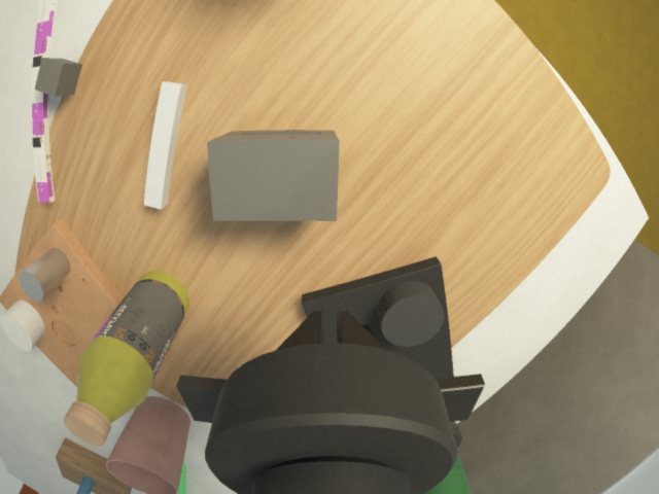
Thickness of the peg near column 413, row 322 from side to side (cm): 5.3 cm
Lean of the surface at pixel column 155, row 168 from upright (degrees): 90°
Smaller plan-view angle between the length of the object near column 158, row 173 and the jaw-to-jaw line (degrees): 73°
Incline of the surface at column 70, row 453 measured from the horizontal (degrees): 90°
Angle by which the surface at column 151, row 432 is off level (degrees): 85°
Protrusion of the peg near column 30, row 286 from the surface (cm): 4.6 cm
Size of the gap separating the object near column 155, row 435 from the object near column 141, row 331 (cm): 12.5 cm
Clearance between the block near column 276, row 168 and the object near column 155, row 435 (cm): 27.4 cm
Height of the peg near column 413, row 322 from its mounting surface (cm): 2.2 cm
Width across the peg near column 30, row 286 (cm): 3.1 cm
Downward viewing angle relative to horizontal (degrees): 65°
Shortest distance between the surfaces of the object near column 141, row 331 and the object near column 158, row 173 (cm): 6.5 cm
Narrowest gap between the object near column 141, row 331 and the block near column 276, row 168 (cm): 9.8 cm
